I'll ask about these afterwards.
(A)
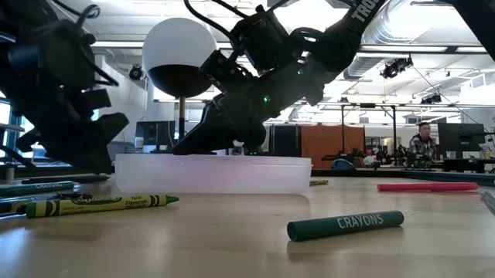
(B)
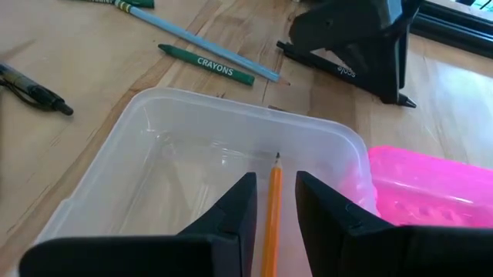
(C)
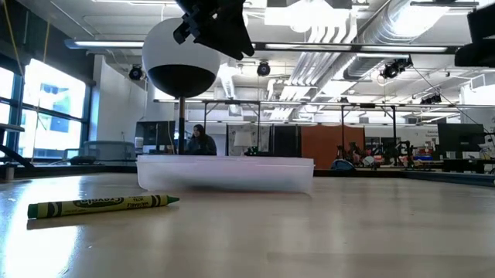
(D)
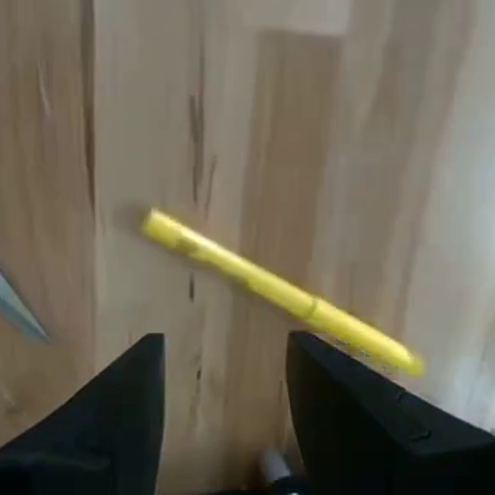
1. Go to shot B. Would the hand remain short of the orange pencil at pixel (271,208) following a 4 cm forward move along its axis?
no
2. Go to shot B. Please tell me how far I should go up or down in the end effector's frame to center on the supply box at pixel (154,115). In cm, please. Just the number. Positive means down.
-1.6
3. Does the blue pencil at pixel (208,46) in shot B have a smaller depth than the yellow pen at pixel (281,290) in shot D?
no
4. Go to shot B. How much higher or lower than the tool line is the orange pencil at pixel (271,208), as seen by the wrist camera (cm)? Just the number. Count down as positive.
3.2
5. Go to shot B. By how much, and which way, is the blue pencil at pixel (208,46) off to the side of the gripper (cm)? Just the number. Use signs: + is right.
-4.9
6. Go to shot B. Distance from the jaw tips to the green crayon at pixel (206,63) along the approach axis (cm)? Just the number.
12.2
